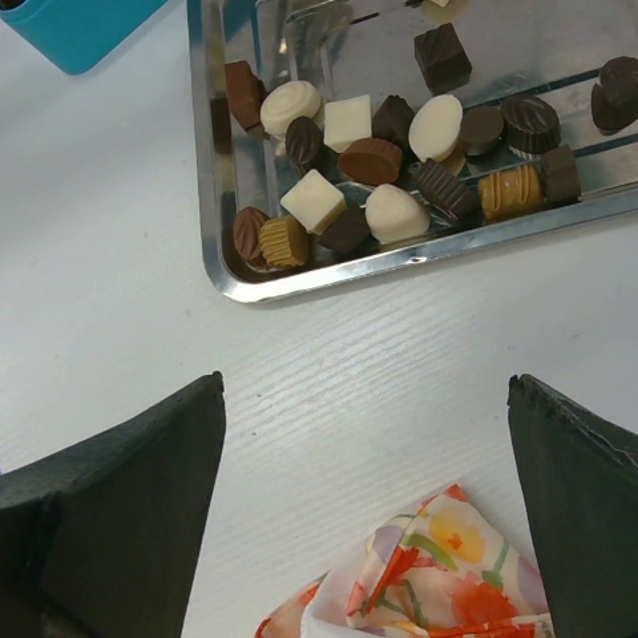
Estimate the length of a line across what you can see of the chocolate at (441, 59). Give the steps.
Actual size ≈ 2.6 cm
Endpoints: (420, 69), (463, 50)
Size in pixels = sqrt((463 - 420)^2 + (69 - 50)^2) = 47 px
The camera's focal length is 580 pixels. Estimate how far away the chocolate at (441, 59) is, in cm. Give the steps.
Distance from the camera = focal length * actual size / size in pixels = 580 * 2.6 / 47 = 32.1 cm
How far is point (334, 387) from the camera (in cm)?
30.3
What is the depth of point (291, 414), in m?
0.306
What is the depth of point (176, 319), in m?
0.341
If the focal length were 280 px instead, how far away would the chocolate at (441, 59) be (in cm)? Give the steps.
Distance from the camera = focal length * actual size / size in pixels = 280 * 2.6 / 47 = 15.5 cm
